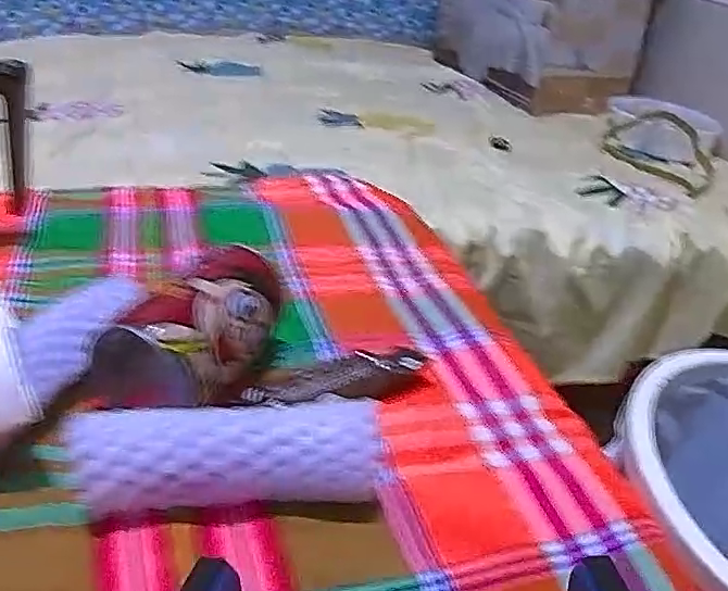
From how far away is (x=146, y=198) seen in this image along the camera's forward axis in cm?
44.9

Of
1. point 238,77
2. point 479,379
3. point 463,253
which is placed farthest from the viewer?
point 238,77

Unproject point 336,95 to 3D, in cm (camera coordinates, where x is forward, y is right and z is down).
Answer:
(112.9, -5.1, -35.0)

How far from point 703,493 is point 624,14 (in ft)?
3.946

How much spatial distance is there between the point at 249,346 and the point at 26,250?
188mm

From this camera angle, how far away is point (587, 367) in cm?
78.4

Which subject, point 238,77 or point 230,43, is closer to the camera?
point 238,77

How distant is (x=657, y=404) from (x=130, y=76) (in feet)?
3.418

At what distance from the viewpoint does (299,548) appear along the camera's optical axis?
218 millimetres

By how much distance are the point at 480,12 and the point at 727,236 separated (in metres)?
0.806

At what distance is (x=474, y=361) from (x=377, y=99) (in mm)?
884

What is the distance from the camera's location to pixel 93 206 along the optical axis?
0.428 m

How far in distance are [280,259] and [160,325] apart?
0.528 feet

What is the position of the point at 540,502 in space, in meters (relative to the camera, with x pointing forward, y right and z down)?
(0.253, 0.071, 0.082)

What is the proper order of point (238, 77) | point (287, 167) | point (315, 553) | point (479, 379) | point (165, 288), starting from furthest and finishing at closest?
1. point (238, 77)
2. point (287, 167)
3. point (479, 379)
4. point (165, 288)
5. point (315, 553)

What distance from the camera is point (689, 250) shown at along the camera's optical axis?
780 mm

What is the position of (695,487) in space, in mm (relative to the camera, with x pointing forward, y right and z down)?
(388, 218, 121)

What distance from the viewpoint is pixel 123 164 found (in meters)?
0.730

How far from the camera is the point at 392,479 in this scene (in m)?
0.253

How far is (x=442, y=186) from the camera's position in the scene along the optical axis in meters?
0.767

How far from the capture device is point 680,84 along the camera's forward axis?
1.325 meters

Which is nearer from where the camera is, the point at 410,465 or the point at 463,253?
the point at 410,465
